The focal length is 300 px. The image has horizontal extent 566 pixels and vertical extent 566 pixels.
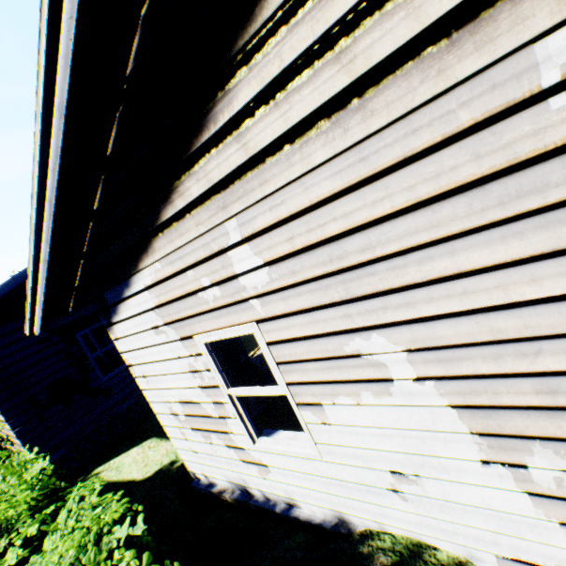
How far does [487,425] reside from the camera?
6.57 feet

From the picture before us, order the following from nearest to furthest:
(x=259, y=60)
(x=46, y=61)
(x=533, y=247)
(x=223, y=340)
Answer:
1. (x=533, y=247)
2. (x=259, y=60)
3. (x=46, y=61)
4. (x=223, y=340)

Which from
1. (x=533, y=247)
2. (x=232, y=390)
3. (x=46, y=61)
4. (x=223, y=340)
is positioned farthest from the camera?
(x=223, y=340)

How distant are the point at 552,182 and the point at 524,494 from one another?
2068 mm

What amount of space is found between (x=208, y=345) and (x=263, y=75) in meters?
2.66

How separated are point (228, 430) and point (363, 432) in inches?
77.9

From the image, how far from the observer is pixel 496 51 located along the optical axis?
1335 mm

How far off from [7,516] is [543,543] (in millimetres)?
4186

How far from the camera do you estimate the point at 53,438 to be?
25.0 ft

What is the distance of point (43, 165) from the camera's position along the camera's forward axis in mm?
2682

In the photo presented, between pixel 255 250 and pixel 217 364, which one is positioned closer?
pixel 255 250

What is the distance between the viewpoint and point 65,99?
2.24 meters

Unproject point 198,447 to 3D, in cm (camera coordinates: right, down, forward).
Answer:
(-128, 250, 456)

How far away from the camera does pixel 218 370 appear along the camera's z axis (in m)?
3.48

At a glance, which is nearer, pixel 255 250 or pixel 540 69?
pixel 540 69

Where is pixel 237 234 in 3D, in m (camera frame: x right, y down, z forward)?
(-0.39, -0.41, 2.54)

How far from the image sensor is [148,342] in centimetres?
413

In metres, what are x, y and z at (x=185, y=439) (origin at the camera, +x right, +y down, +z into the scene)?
(-1.53, 2.47, 4.71)

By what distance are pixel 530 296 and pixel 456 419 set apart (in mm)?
1026

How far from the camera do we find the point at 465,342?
1.88m

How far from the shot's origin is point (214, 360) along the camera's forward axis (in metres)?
3.47

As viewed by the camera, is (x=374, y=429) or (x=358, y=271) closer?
(x=358, y=271)

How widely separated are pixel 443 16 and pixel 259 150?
3.98ft
